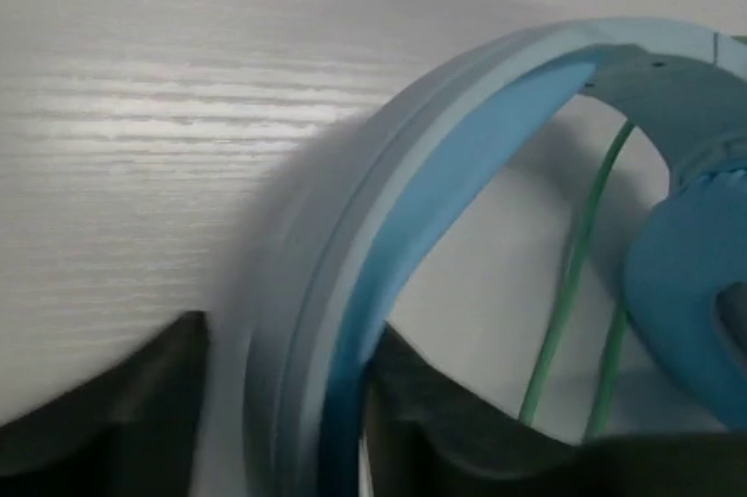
Advance the TCP 7.5 centimetres along its approach direction: would it remain short of the headphones? True or false?
Answer: false
side-to-side offset of the earcup from fingertips
Roughly is fine. Answer in a sentence.
Answer: The side-to-side move that centers the gripper on the earcup is 11 centimetres to the right.
Would the gripper have to move left or right to meet the headphones? Answer in a sentence.
Answer: The headphones lies to the gripper's right.
Along the line the hand is pointing, how far ahead of the fingertips does the earcup lie? Roughly is fine. Answer in a sentence.
Answer: In the gripper's forward direction, the gap from the tips to the earcup measures 3 centimetres.
